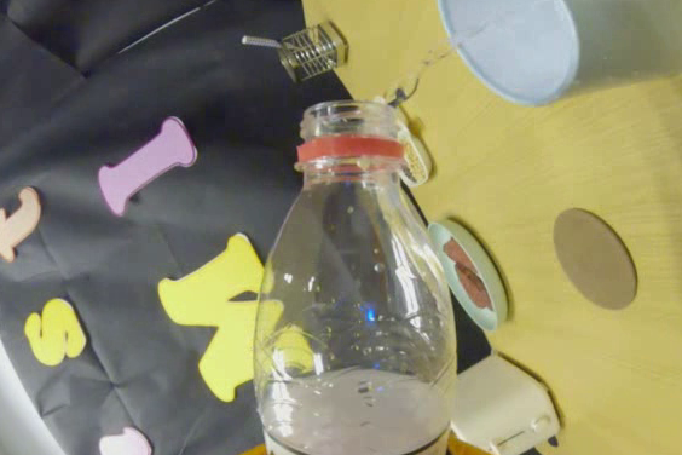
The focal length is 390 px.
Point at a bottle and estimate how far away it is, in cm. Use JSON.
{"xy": [352, 358], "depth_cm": 9.3}
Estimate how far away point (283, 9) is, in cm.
74.1
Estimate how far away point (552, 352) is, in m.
0.436
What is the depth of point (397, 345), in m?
0.094
